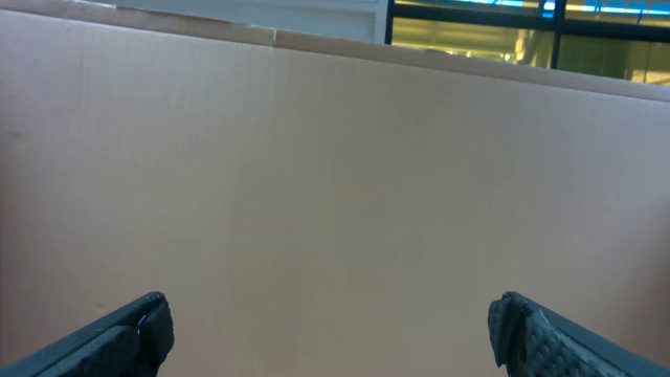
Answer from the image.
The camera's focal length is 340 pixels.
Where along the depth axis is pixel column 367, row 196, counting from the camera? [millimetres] Somewhere near 661 mm.
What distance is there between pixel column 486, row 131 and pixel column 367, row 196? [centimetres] Just about 26.7 cm.
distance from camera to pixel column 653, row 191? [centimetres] Its depth is about 71.3 cm.
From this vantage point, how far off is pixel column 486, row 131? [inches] Its depth is about 26.3 in.
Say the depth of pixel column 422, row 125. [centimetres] That's 65.5 cm.
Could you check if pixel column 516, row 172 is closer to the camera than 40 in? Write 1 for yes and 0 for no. 1
